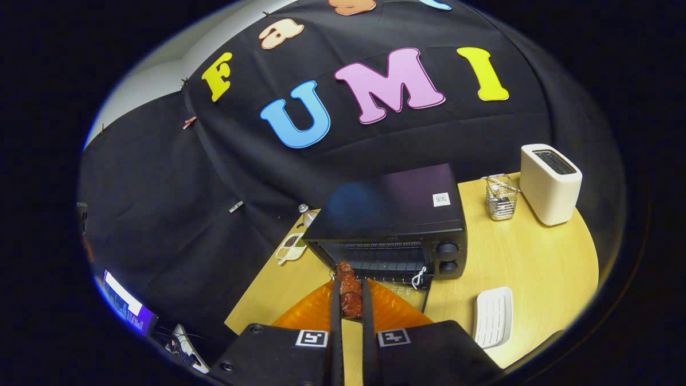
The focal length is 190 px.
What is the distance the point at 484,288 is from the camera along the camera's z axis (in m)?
0.249

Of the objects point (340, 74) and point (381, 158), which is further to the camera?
point (381, 158)

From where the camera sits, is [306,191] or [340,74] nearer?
[340,74]

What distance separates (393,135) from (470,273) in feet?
2.018

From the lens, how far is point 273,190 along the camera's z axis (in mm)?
1045

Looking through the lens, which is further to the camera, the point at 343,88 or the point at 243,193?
the point at 243,193

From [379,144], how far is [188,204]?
1.106 meters

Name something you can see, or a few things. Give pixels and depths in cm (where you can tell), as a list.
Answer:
- food (350, 289)
- orange mat (390, 310): 8.5 cm
- toaster oven (398, 220): 31.2 cm

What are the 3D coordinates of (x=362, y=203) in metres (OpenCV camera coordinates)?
(0.043, 0.026, 0.416)

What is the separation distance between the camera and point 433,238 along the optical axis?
25.9 cm

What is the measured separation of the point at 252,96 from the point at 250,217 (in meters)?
0.830

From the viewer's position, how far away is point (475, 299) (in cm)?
24.3

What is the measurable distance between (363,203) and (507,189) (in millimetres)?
436

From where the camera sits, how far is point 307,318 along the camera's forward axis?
79 mm

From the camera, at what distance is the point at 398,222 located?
12.09 inches

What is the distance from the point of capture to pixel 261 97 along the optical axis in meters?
0.729

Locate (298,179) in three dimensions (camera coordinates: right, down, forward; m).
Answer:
(-0.225, -0.078, 0.932)

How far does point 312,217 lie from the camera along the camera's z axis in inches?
22.25
